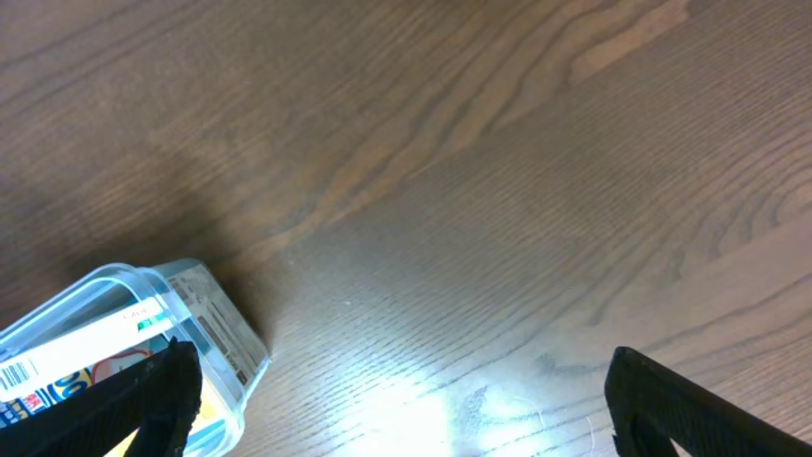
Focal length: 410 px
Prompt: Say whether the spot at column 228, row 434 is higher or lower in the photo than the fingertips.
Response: The spot at column 228, row 434 is lower in the photo.

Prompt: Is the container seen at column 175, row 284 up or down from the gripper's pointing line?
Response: Shift down.

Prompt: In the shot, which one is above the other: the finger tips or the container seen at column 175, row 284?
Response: The container seen at column 175, row 284 appears above the finger tips in the shot.

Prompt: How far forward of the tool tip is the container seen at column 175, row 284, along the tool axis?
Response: 6.4in more.

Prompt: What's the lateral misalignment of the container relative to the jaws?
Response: Close to 6.1in left.

